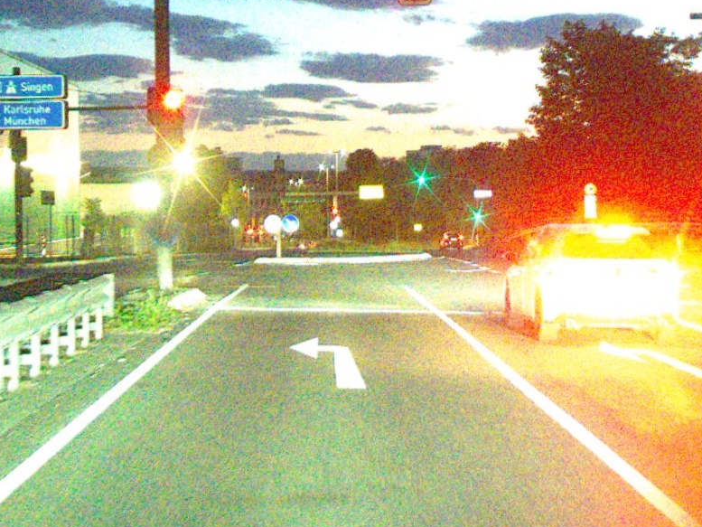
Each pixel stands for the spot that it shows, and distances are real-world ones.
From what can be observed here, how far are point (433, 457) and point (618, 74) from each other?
72.4 meters

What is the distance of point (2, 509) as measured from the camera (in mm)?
7651

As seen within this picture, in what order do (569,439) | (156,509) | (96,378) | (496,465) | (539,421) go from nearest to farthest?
(156,509) < (496,465) < (569,439) < (539,421) < (96,378)

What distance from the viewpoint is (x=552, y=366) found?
15144 mm

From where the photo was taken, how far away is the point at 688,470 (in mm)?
8800

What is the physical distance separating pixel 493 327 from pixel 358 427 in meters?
10.1

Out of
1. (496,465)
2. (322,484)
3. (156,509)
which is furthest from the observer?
(496,465)

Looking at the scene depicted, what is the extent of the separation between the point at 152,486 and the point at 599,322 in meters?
10.5

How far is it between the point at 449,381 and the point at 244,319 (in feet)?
27.2

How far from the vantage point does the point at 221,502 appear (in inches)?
310

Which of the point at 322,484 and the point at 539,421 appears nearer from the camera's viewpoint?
the point at 322,484

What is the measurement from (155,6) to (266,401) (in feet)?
52.8

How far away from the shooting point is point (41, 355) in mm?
13643

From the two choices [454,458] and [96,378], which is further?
[96,378]

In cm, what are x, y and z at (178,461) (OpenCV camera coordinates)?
(-108, 118, 916)

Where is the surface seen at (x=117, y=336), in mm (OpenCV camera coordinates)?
(-2879, 860, 18006)

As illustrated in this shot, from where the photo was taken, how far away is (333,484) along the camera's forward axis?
8.42 metres

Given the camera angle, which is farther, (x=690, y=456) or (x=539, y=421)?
(x=539, y=421)

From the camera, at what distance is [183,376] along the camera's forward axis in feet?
45.4

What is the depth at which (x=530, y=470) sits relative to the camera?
8.93m

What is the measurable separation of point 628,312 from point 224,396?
707cm

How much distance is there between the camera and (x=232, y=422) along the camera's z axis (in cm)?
1083

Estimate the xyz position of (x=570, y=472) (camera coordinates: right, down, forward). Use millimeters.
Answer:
(1324, 1203, 8861)
